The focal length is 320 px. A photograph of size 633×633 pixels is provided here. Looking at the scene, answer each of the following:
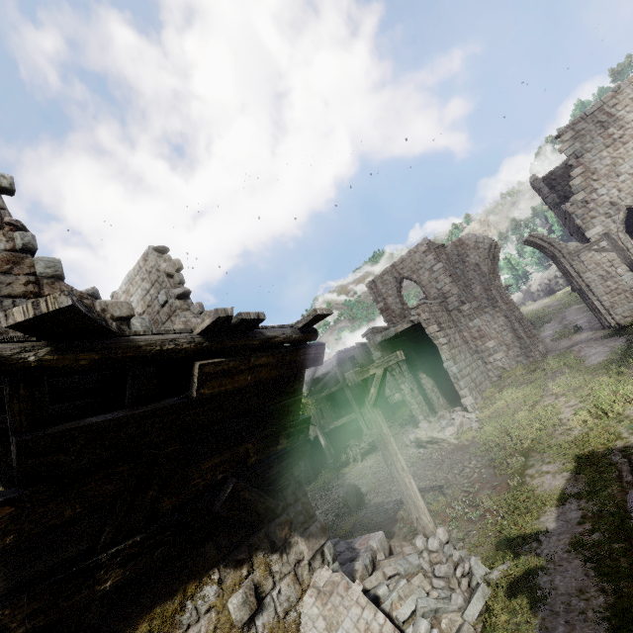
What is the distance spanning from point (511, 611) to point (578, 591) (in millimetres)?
1070

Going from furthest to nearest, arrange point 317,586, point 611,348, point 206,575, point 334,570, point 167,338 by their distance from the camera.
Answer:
point 611,348 > point 334,570 > point 317,586 > point 206,575 > point 167,338

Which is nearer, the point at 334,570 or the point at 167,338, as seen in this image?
the point at 167,338

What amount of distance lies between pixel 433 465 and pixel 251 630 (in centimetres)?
1031

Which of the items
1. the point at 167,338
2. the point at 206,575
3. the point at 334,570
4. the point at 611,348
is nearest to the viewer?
the point at 167,338

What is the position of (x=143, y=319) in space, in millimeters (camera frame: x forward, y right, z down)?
(5770, -3146, 63)

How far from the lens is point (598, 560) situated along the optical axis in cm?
531

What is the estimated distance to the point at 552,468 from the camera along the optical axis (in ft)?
27.5

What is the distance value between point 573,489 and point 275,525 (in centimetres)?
680

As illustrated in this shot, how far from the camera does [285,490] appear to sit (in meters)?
6.16

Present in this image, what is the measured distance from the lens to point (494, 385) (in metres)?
19.4

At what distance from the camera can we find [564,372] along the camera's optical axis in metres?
14.8

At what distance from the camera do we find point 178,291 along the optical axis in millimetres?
8688

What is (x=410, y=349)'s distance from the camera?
73.2ft

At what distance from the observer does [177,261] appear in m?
9.18

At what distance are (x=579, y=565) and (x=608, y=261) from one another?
58.8ft

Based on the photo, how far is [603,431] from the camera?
337 inches

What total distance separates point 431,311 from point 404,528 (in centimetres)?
1289

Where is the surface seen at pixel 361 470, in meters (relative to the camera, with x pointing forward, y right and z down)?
(18.72, 2.66, 9.10)

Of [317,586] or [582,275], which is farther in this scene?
[582,275]

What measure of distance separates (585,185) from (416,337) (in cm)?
1307

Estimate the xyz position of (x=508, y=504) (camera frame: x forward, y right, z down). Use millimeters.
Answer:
(7984, 4853, 4753)

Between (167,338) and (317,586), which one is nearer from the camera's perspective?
(167,338)
